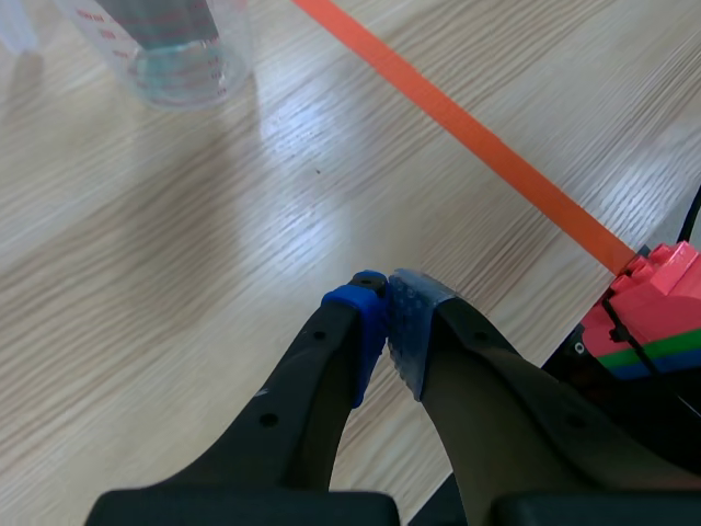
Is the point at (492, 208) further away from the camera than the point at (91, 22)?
yes
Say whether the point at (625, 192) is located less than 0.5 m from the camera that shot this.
yes
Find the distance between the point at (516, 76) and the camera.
0.268 m
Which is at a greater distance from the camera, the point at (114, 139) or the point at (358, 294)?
the point at (114, 139)
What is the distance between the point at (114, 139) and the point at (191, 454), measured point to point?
0.164 m
